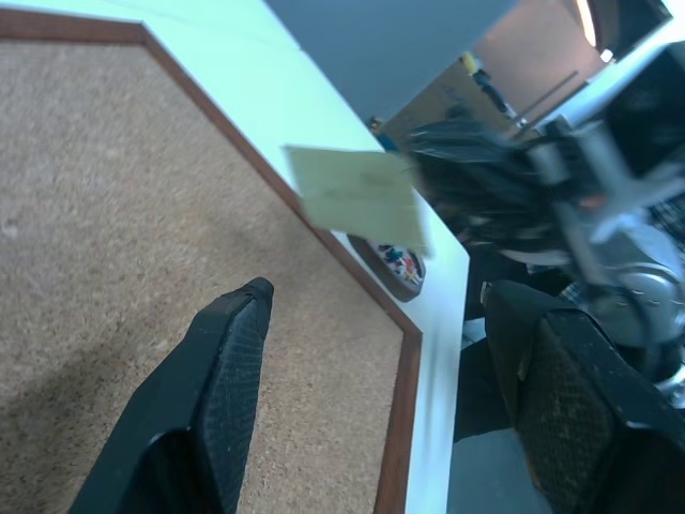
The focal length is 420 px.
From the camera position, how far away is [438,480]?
9.98 inches

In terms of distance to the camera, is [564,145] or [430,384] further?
[430,384]

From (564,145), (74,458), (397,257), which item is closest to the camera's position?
(74,458)

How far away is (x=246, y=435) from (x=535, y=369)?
55mm

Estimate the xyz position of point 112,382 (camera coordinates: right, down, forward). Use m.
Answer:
(-0.074, 0.040, 0.133)

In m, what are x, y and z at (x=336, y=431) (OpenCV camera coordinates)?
(-0.004, 0.082, 0.199)

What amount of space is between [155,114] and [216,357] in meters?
0.205

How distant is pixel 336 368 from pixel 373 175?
4.06 inches

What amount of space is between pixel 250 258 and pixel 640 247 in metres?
0.260

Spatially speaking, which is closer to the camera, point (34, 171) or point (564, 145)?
point (34, 171)

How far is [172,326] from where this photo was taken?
16.2 cm

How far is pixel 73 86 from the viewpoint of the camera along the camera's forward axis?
19.2cm

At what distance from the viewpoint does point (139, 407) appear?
61mm

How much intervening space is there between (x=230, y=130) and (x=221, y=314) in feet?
0.739

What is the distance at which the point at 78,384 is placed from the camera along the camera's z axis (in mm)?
125

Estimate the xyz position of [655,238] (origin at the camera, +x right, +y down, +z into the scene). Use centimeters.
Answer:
(21.7, -1.4, 29.2)

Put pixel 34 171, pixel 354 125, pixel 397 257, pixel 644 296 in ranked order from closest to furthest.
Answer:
1. pixel 34 171
2. pixel 644 296
3. pixel 397 257
4. pixel 354 125

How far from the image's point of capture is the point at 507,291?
9.3 cm

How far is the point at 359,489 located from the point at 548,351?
0.150 meters

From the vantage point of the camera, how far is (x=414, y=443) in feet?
0.832

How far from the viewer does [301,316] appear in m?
0.227

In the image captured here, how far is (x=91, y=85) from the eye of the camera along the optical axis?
20.2 cm

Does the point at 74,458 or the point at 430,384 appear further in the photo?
the point at 430,384
